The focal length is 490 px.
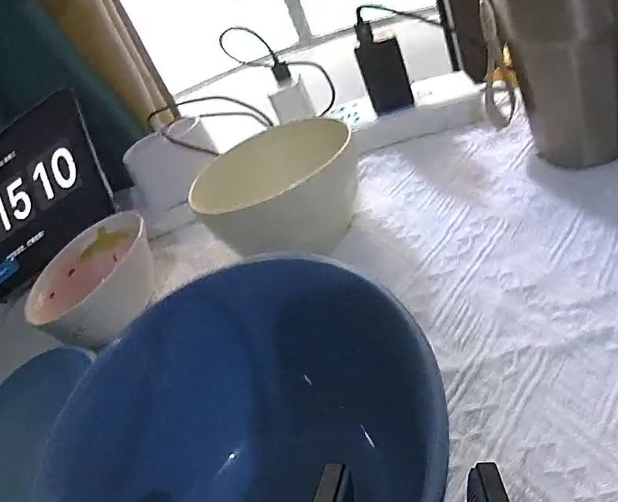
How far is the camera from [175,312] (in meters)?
0.19

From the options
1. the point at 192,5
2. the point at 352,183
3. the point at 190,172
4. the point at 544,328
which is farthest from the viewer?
the point at 192,5

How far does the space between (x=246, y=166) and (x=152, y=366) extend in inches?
8.56

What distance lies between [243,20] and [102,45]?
160.2 cm

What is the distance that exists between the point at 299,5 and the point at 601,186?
1.82 m

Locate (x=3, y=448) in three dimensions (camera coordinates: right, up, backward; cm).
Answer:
(-25.0, -13.4, -30.5)

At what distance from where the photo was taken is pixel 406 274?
11.17 inches

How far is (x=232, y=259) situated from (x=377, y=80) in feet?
0.63

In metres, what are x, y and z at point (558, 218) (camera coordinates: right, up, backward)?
(0.150, 0.025, -0.270)

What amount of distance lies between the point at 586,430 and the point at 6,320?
1.849 feet

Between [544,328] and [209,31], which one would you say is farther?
[209,31]

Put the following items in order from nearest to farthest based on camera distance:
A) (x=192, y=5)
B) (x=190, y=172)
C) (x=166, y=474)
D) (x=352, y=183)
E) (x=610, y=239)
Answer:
(x=166, y=474), (x=610, y=239), (x=352, y=183), (x=190, y=172), (x=192, y=5)

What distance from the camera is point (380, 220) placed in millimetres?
335

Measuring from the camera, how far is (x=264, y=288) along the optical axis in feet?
0.60

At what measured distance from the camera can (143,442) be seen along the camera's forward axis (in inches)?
6.89

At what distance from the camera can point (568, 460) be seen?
159 mm

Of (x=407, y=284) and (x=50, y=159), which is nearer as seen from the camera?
(x=407, y=284)

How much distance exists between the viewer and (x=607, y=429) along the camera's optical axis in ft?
0.53

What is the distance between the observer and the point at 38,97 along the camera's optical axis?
477 millimetres

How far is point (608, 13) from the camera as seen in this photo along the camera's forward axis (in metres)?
0.23

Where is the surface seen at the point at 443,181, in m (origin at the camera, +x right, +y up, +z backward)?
(0.096, 0.053, -0.345)

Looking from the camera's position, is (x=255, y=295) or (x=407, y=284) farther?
(x=407, y=284)
